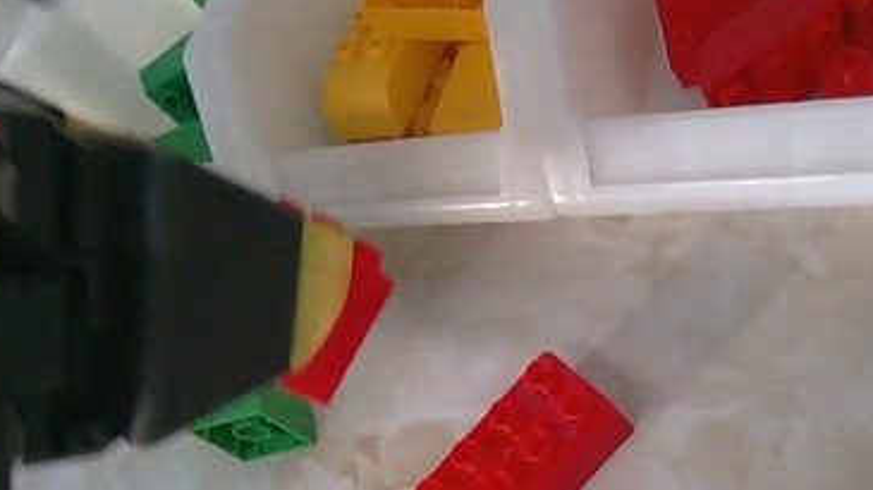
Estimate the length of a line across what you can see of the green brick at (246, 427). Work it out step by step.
Physical size ≈ 3.9 cm
Endpoints: (204, 439), (312, 409)
Size in pixels = √((312 - 204)² + (439 - 409)²) = 112 px
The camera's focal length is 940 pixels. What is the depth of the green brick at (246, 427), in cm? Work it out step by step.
Depth = focal length × physical size / size in pixels = 940 × 3.9 / 112 = 32.7 cm
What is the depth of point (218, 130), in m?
0.34
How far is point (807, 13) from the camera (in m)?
0.28
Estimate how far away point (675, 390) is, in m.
0.28
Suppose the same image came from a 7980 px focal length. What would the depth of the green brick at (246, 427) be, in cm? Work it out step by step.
Depth = focal length × physical size / size in pixels = 7980 × 3.9 / 112 = 277.9 cm
